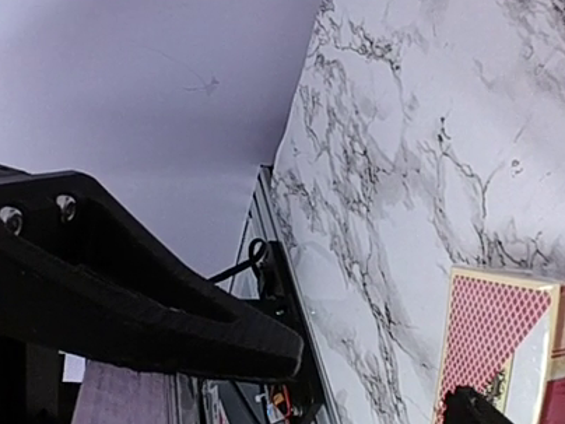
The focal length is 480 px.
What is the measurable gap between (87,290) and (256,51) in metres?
0.468

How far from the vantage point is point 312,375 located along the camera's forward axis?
391 mm

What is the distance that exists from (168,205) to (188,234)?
2.32 inches

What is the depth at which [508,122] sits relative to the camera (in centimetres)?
19.9

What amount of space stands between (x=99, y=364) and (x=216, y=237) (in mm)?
593

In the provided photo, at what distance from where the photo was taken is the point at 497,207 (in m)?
0.205

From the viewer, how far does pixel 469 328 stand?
0.190 m

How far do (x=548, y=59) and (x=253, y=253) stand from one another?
1.448 feet

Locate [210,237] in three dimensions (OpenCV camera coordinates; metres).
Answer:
(-0.100, 0.035, 0.667)

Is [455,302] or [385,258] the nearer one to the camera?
[455,302]

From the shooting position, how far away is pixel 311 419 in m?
0.392

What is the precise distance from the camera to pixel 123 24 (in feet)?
1.491

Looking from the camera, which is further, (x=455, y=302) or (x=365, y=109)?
(x=365, y=109)

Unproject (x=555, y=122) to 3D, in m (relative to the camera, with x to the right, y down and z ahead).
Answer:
(0.111, -0.034, 0.171)

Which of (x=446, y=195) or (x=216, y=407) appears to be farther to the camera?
(x=216, y=407)

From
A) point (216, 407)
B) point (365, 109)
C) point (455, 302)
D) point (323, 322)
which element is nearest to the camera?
point (455, 302)

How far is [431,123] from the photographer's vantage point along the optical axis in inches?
10.17

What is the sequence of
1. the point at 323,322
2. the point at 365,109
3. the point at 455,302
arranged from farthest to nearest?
the point at 323,322, the point at 365,109, the point at 455,302

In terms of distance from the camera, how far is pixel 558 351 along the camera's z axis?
146 mm

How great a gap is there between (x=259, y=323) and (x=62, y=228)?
5.1 centimetres

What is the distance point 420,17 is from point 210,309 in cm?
23.9

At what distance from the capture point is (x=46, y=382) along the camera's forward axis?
0.136 meters

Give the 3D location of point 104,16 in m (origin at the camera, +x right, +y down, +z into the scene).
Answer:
(-0.184, -0.199, 0.444)
